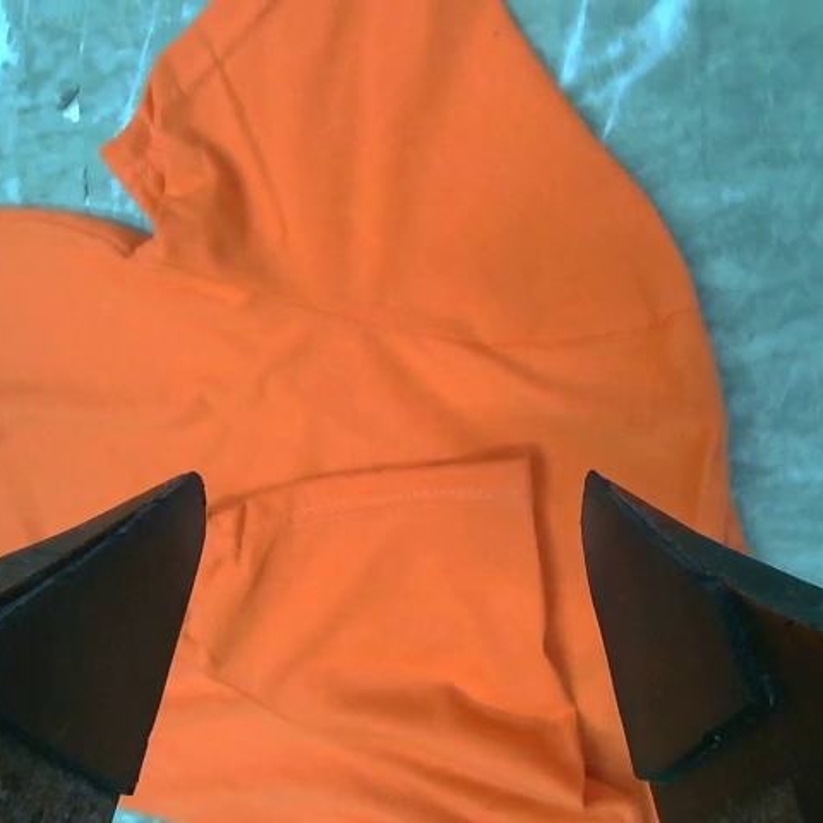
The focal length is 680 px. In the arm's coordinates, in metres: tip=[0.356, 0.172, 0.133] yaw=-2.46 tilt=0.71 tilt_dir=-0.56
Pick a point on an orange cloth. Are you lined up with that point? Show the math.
Orange cloth: pixel (405, 309)
Going straight down, the gripper lands at: (486, 392)
Gap right in the image ≈ -0.032 m
Gap up in the image ≈ 0.032 m
Image right, in the arm's axes = (cos(yaw), sin(yaw)) = (cos(-2.46), sin(-2.46)) = (-0.777, -0.630)
Image up, in the arm's axes = (-sin(yaw), cos(yaw)) = (0.630, -0.777)
Move = gap right · image right + gap up · image up = -0.032 · (-0.777, -0.630) + 0.032 · (0.630, -0.777) = (0.045, -0.005) m
Target = tip + move = (0.356, 0.172) + (0.045, -0.005) = (0.401, 0.167) m
Distance to move = √(0.045² + (-0.005)²) = 0.045 m
Lined up (within 0.02 m)? 0.045 ≥ 0.02, so no
